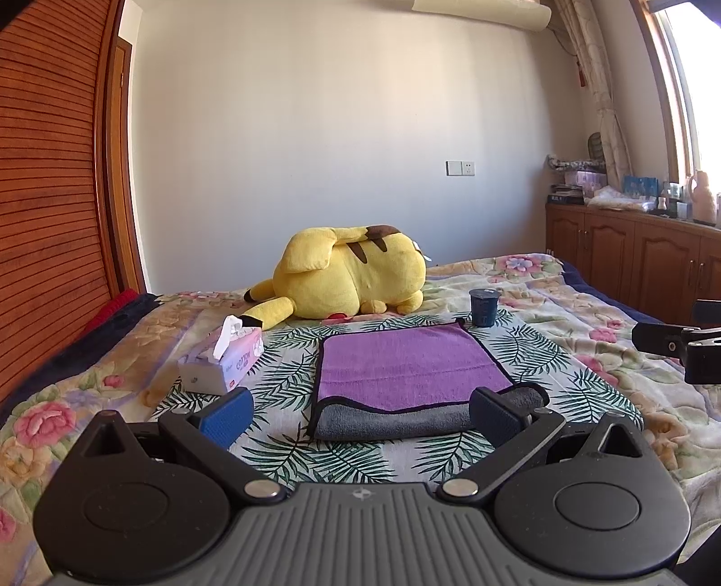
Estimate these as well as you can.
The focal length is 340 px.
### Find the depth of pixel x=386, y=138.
approx. 164.7 centimeters

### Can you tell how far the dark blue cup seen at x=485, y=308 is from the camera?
approx. 64.4 centimeters

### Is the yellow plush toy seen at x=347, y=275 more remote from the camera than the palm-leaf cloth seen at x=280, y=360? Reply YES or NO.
YES

